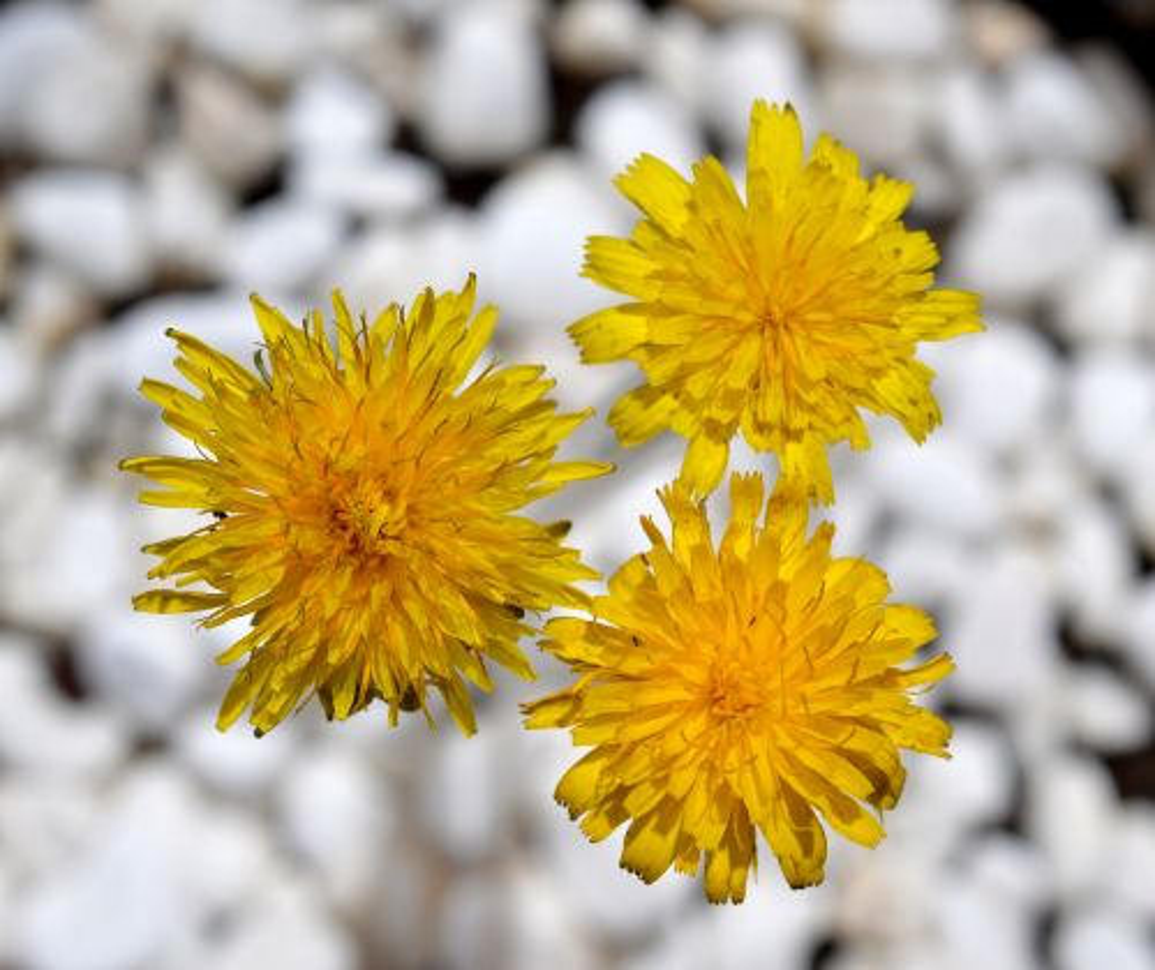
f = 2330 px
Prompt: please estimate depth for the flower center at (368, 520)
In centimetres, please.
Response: 17.7

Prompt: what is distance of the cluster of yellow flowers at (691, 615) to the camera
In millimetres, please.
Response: 181

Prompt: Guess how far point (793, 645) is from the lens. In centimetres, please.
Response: 18.1

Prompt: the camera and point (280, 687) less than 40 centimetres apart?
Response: Yep.

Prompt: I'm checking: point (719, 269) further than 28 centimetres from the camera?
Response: Nope.

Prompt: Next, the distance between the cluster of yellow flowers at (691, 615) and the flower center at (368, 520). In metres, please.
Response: 0.026

